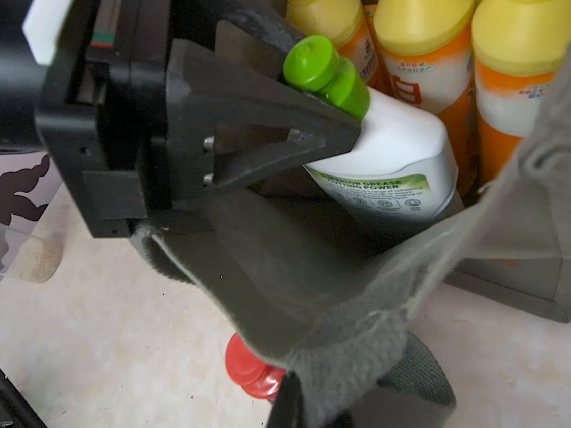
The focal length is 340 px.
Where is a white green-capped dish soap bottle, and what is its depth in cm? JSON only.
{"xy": [392, 180], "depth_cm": 17.3}
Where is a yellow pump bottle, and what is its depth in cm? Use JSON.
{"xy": [324, 10], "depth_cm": 21.0}
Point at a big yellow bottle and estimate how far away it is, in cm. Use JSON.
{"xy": [423, 13], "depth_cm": 18.0}
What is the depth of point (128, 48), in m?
0.102
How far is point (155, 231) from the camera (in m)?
0.136
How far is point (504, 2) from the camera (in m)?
0.161
